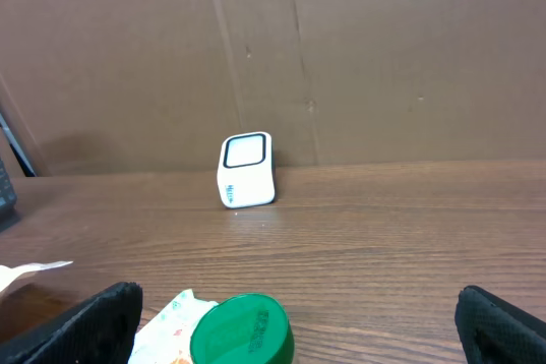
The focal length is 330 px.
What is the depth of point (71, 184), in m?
0.79
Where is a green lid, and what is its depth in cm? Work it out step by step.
Location: (243, 331)
Edges: (195, 328), (290, 328)
Size in pixels = 290 − 195 = 95 px
Physical size ≈ 6.5 cm
Distance = focal length × physical size / size in pixels = 330 × 6.5 / 95 = 22.6 cm
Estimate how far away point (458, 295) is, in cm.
31.7
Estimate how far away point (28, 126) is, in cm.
84.8
